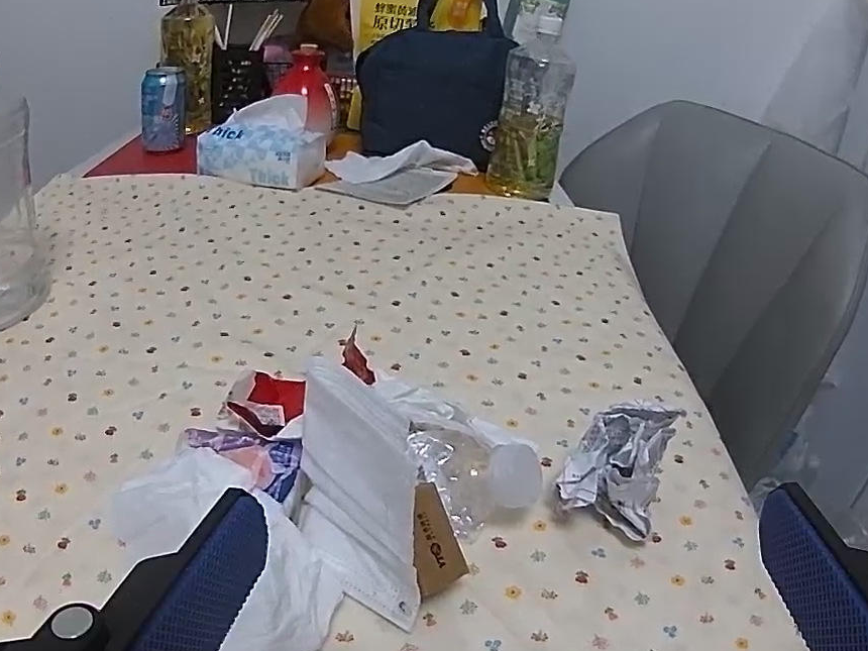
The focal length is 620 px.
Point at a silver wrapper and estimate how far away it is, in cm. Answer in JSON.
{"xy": [609, 475], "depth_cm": 30.9}
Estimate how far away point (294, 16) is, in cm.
91.0
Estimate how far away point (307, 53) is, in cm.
74.7
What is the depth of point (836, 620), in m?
0.075
